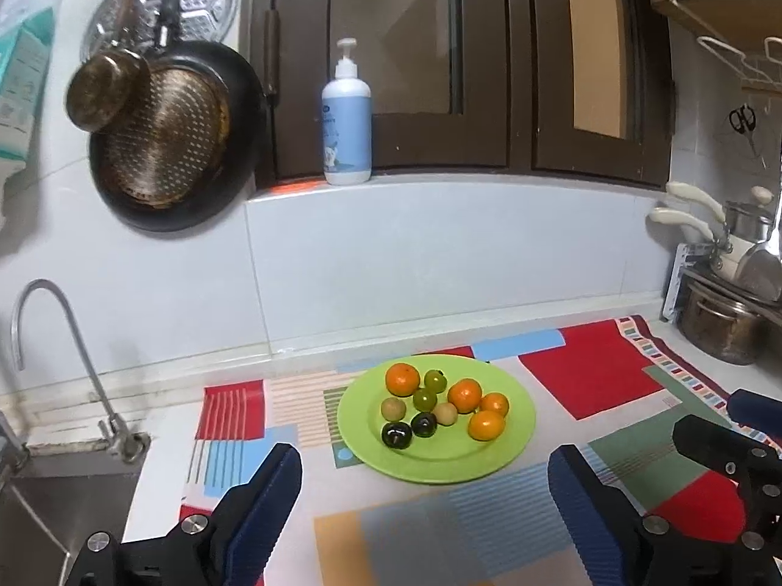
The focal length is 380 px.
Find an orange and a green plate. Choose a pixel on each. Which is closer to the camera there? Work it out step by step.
Orange: pixel (464, 393), depth ≈ 40.4 cm
Green plate: pixel (447, 457), depth ≈ 36.3 cm
Compare the depths: 36.3 < 40.4
Closer: green plate
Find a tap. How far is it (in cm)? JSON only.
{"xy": [129, 446], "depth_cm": 35.5}
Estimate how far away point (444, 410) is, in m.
0.396
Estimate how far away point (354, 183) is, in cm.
40.9
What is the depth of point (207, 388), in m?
0.434
